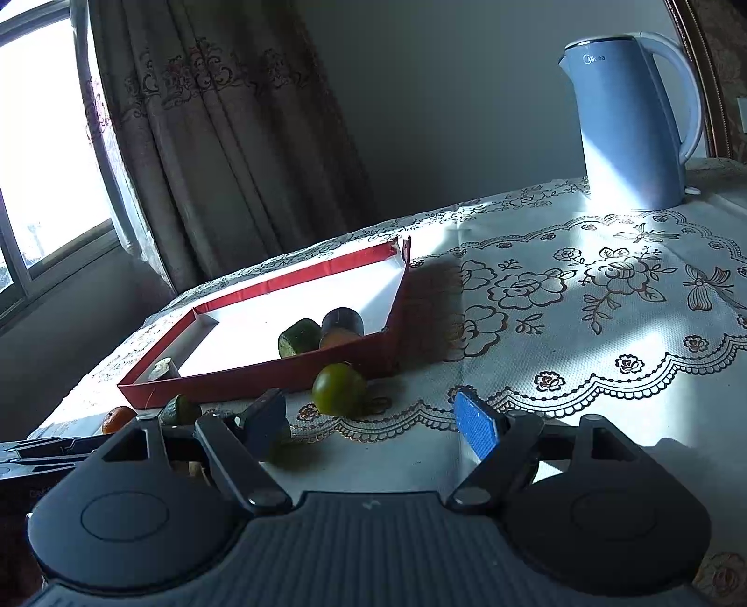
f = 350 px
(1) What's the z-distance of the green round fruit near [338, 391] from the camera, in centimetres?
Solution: 20.8 centimetres
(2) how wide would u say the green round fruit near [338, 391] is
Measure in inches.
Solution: 1.3 inches
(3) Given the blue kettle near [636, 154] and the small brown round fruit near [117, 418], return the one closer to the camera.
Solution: the small brown round fruit
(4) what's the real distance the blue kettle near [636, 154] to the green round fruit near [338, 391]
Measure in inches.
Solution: 17.2 inches
